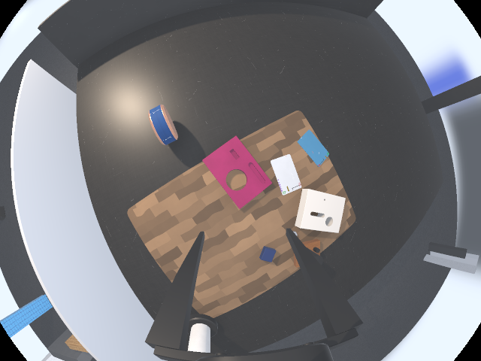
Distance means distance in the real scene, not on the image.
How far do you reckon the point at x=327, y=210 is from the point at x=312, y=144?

approx. 0.169 metres

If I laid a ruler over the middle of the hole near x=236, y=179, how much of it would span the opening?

approx. 0.046 metres

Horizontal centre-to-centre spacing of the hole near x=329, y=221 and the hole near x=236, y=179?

approx. 0.243 metres

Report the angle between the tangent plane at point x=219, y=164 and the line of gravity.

approx. 90 degrees

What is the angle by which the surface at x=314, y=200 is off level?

approx. 0 degrees

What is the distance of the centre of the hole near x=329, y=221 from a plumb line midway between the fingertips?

approx. 0.237 metres

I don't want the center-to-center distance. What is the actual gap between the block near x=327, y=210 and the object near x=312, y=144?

approx. 0.064 metres

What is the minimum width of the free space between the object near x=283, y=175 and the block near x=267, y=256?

approx. 0.126 metres

